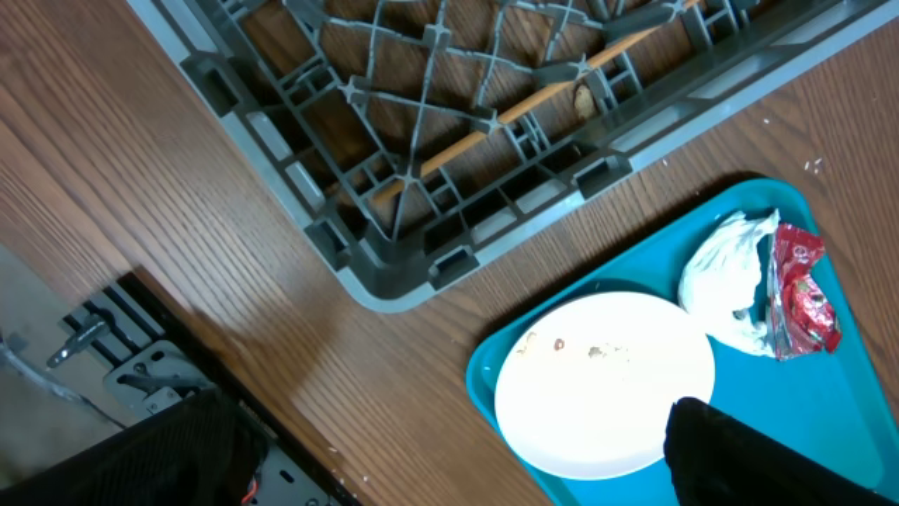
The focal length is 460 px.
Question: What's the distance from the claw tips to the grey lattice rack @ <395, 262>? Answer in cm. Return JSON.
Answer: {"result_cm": 21.1}

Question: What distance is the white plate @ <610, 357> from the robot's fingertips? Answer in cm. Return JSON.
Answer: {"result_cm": 32.8}

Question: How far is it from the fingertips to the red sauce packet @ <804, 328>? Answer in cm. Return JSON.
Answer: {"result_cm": 41.0}

